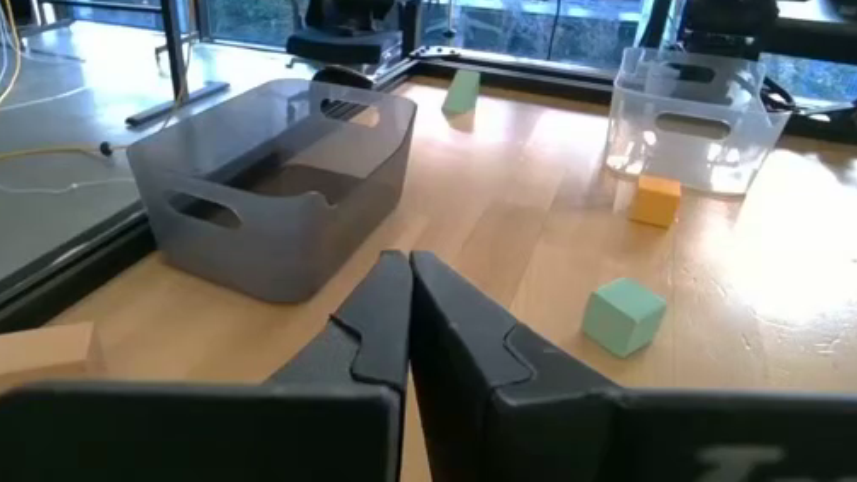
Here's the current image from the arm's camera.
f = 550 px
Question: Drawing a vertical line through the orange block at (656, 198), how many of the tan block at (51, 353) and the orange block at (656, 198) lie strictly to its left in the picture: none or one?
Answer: one

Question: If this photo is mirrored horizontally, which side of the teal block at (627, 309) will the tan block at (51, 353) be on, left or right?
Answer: right

